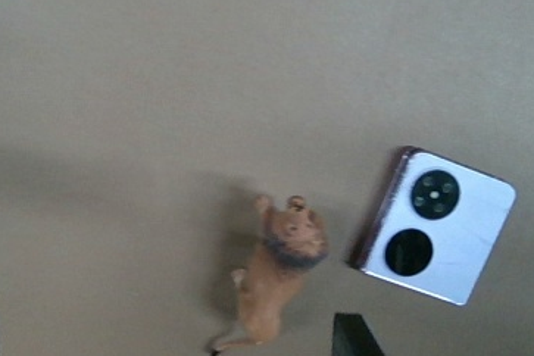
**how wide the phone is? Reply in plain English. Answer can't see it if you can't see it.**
It's about 7.6 cm across.

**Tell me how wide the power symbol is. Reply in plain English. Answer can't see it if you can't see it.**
can't see it

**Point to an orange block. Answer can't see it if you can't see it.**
can't see it

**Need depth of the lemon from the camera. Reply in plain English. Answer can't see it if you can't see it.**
can't see it

